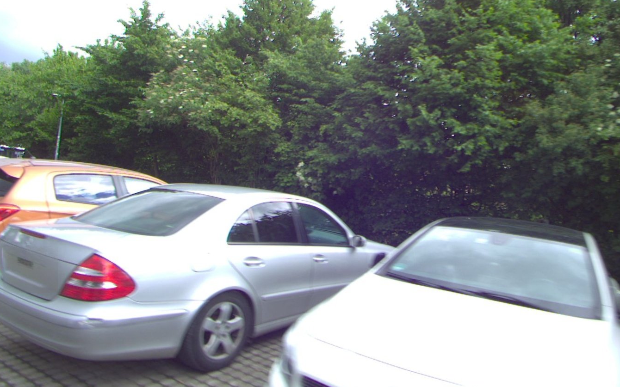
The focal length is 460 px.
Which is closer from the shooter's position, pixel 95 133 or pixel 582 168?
pixel 582 168

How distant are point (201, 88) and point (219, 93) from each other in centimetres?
68

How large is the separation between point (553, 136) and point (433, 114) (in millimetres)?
2533

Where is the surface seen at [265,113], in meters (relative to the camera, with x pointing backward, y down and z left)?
(-13.40, -2.20, 1.23)

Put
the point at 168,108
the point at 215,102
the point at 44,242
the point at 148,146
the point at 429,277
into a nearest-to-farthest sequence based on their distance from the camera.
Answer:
the point at 44,242, the point at 429,277, the point at 215,102, the point at 168,108, the point at 148,146

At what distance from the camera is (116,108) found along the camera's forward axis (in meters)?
17.9

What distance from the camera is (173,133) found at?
17372mm

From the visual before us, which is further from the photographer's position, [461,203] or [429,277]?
[461,203]

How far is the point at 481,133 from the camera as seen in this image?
9.50 meters

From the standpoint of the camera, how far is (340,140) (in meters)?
12.4

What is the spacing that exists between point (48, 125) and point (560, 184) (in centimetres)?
2077

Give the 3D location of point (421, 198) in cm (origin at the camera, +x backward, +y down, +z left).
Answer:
(-1205, 13, -302)

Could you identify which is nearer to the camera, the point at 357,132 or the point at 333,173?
the point at 357,132

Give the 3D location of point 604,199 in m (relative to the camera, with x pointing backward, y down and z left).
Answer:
(-9.77, 0.14, -6.72)

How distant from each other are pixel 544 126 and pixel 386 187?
440 centimetres

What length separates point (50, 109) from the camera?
817 inches

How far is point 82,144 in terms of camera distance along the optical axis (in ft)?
64.7

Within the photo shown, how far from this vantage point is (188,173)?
17.7m

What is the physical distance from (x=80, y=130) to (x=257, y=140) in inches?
370

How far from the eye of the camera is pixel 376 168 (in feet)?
39.2

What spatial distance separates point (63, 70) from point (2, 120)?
332cm

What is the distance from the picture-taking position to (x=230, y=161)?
1582 centimetres

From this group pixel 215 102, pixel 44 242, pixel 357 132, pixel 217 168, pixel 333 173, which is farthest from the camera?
pixel 217 168
